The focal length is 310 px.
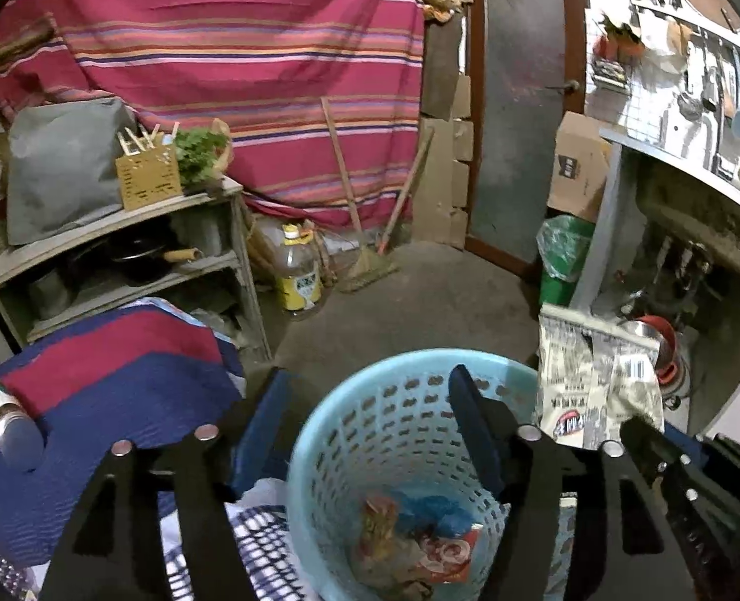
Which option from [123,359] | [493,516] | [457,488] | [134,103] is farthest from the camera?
[134,103]

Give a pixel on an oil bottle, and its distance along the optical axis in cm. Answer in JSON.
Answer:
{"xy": [297, 272], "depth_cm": 105.5}

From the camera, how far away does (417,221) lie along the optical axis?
1.646m

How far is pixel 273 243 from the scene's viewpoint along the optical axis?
109.6 cm

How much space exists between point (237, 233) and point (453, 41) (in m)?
1.417

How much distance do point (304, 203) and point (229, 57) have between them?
68.0cm

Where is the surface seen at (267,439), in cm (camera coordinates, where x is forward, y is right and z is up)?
(8.7, -3.2, -4.4)

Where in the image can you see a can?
(8, 417)

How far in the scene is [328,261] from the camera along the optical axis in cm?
128.1

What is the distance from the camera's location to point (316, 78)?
3.250ft

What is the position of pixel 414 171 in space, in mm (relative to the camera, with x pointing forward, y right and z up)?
(1460, 227, 651)

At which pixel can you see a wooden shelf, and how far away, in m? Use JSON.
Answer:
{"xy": [158, 275], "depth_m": 0.656}

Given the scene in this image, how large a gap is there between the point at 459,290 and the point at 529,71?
1076 mm

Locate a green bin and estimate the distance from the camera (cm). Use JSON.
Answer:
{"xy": [562, 262], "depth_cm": 82.1}

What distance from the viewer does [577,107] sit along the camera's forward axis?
2.811 ft

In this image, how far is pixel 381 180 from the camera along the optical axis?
1.390 metres

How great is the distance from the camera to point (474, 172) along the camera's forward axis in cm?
141.6

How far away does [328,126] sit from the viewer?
113.1 cm

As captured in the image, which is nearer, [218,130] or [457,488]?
[457,488]

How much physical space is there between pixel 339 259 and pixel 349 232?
0.129 meters

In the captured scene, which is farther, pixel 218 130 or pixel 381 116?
pixel 381 116

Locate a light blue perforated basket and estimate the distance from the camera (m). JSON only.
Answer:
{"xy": [392, 417], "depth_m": 0.287}

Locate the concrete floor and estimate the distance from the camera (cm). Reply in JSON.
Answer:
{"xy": [417, 302], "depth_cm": 124.3}
